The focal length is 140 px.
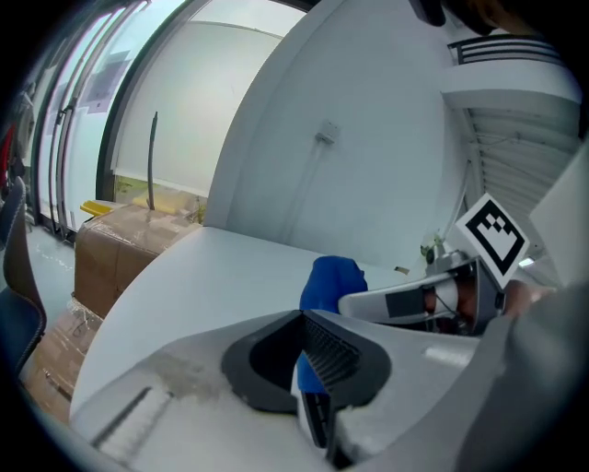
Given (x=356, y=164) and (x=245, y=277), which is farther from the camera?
(x=356, y=164)

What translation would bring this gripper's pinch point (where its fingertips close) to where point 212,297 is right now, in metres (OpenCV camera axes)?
(-0.145, 0.039, 0.080)

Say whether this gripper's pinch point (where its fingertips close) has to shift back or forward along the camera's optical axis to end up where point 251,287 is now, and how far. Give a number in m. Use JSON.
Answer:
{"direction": "forward", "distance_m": 0.143}

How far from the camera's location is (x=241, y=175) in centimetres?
48.8

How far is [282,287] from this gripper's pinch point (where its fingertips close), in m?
0.193

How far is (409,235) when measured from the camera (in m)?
0.975

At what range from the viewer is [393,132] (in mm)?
582

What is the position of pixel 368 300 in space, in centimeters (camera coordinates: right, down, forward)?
(5.9, 5.2, 10.5)

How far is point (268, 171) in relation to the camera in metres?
0.515

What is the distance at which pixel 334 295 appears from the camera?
0.124 m

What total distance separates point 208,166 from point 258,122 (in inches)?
18.69

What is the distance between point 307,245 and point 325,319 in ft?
2.036

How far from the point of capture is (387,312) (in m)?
0.093

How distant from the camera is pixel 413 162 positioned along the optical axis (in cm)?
70.3

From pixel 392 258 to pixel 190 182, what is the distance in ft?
5.090

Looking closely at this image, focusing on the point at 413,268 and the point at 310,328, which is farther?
the point at 413,268

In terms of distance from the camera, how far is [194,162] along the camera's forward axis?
25.79 inches

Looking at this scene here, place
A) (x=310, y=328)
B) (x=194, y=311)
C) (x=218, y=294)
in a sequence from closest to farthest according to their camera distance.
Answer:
(x=310, y=328), (x=194, y=311), (x=218, y=294)

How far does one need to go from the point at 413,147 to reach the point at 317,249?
0.928 m

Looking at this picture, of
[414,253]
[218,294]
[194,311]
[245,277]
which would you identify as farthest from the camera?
[414,253]

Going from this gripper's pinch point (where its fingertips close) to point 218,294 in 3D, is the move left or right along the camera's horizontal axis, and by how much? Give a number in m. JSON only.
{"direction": "left", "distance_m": 0.139}

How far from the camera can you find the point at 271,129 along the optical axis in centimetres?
45.1

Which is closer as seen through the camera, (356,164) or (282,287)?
(282,287)

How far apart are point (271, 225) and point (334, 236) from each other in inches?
13.53

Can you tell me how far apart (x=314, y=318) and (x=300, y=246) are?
60.5cm

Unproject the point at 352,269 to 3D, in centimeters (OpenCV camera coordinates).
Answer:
(5.6, 3.2, 13.7)

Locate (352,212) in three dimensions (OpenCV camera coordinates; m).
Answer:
(0.294, -0.145, 0.715)
